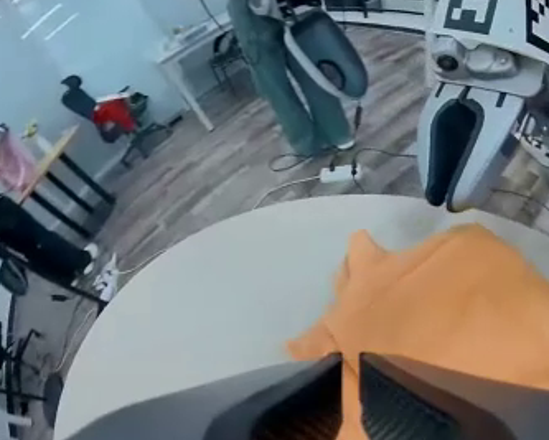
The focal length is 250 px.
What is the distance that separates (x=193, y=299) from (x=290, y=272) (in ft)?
0.47

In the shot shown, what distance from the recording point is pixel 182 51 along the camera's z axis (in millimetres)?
1777

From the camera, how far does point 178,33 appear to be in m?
2.08

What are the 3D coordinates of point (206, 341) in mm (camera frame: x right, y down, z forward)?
(-88, 146, 290)

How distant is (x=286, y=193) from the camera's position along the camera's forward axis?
55.94 inches

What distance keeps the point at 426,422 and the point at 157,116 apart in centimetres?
339.2

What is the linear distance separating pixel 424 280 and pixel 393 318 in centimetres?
4.7

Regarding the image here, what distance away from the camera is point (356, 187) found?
123.3cm

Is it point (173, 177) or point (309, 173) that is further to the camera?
point (173, 177)

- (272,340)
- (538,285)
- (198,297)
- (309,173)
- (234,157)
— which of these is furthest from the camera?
(234,157)

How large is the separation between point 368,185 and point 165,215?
1425 millimetres

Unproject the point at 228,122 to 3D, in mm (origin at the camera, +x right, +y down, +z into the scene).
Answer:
(-434, -864, 2218)

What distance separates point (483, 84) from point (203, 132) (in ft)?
8.00

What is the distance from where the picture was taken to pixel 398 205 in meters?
0.27

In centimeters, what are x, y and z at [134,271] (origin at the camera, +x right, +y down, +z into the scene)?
(-96.3, 33.0, 165.5)

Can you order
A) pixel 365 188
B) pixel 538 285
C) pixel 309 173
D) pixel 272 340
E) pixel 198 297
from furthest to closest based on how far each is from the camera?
pixel 309 173 > pixel 365 188 > pixel 198 297 > pixel 272 340 > pixel 538 285

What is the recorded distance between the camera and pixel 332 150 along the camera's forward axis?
1.46 metres

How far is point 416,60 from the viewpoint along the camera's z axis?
1734mm

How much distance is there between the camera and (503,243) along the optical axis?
0.18m

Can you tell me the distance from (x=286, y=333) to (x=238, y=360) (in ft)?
0.21

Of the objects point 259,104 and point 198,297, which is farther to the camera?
point 259,104

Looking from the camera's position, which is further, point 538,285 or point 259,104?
point 259,104

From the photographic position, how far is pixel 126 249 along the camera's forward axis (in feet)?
6.01
